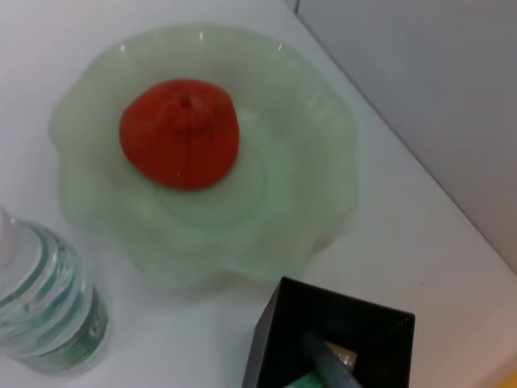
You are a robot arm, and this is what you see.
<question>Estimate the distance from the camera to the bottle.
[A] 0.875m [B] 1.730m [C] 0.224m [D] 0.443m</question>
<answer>C</answer>
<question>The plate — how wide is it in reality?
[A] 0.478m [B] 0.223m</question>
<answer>B</answer>
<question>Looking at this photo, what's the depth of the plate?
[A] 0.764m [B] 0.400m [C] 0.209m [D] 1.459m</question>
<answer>B</answer>
